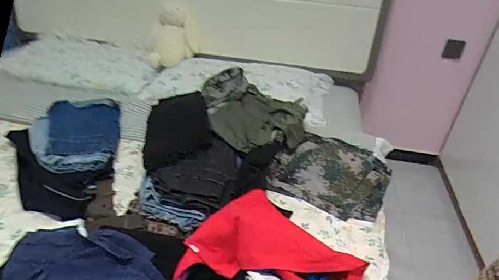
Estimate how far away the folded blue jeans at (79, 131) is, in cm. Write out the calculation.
Edge pixels: (28, 134), (120, 134)
Real size ~ 30.6 cm
Apparent size = 120 - 28 = 92 px
Focal length ~ 360 px
Depth = focal length * real size / apparent size = 360 * 30.6 / 92 = 119.7 cm
